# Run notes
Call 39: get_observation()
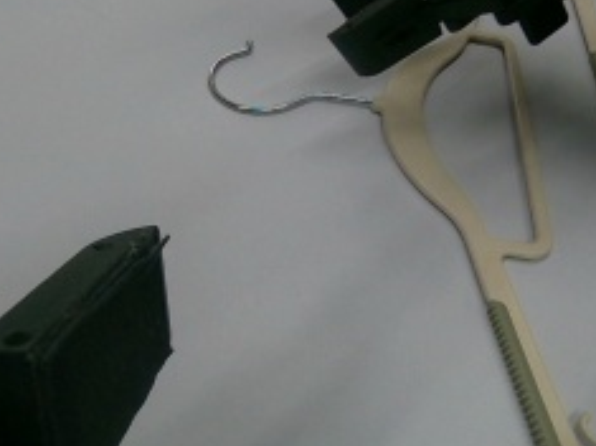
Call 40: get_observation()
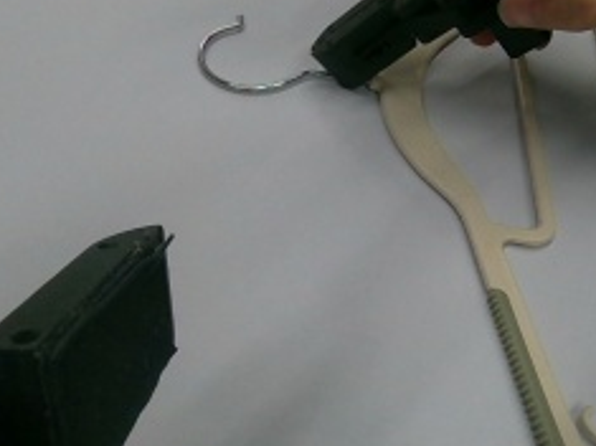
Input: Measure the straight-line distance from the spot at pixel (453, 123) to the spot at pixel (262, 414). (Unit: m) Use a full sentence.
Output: The spot at pixel (453, 123) and the spot at pixel (262, 414) are 0.148 m apart.
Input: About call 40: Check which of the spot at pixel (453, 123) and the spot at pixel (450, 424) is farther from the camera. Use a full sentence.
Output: Checking the spot at pixel (453, 123) against the spot at pixel (450, 424), the farther from the camera turns out to be the spot at pixel (453, 123).
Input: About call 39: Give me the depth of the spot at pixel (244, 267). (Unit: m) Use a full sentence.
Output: The picture puts the spot at pixel (244, 267) at a depth of 0.196 m.
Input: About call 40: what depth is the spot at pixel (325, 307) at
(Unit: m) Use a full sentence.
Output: The spot at pixel (325, 307) is at a depth of 0.177 m.
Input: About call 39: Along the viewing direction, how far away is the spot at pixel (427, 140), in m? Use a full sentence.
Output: The distance from the camera to the spot at pixel (427, 140) is 0.241 m.
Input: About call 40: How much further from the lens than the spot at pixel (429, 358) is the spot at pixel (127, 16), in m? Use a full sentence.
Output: Along the viewing axis, the spot at pixel (127, 16) lies beyond the spot at pixel (429, 358) by 0.096 m.
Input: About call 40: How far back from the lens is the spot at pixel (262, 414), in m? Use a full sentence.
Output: The distance from the camera to the spot at pixel (262, 414) is 0.155 m.
